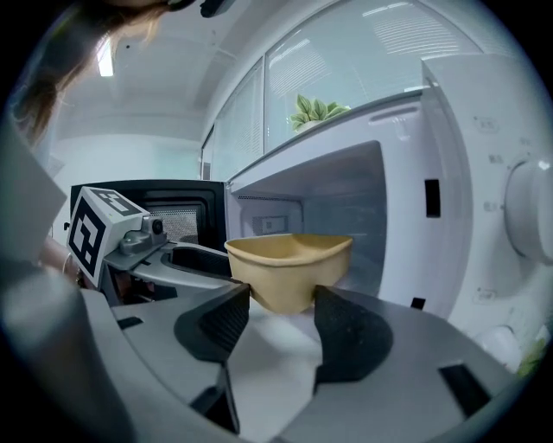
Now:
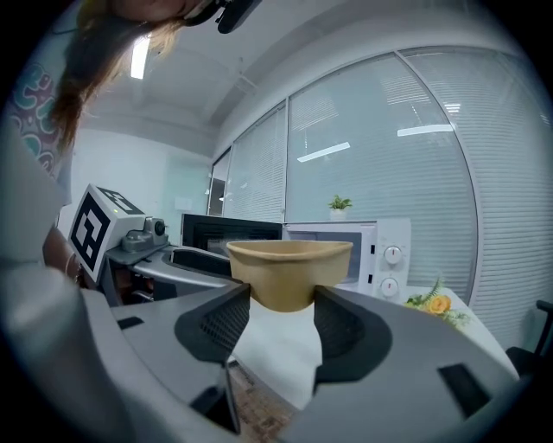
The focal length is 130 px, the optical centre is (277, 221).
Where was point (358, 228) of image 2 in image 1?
[361, 138]
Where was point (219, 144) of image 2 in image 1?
[205, 125]
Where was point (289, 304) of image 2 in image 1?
moved
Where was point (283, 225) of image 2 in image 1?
[226, 186]
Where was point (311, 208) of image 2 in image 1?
hidden
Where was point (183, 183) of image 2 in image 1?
[172, 172]
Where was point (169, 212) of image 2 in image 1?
hidden
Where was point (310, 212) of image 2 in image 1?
hidden
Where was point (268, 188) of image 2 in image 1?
[246, 157]
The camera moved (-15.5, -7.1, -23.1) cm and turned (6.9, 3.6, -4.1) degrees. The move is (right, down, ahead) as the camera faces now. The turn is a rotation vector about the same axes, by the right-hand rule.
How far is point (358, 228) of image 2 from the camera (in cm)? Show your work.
In image 1: (361, 138)
Lens distortion: too large to triangulate
Depth by eye ≈ 32.4 cm
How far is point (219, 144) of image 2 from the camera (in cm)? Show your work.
In image 1: (205, 125)
Lens distortion: too large to triangulate
Depth by eye ≈ 224.1 cm
